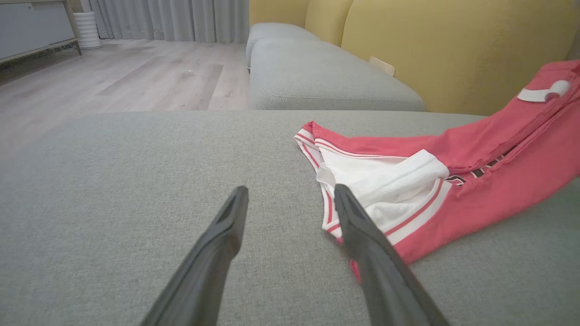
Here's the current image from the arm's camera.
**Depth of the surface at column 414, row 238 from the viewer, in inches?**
approximately 7.6 inches

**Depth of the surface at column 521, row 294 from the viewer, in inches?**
approximately 7.0 inches

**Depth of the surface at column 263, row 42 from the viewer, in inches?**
approximately 50.9 inches

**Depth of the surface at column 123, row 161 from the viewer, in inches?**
approximately 10.5 inches

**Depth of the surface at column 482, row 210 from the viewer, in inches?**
approximately 8.8 inches

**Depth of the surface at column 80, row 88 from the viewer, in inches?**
approximately 57.1 inches

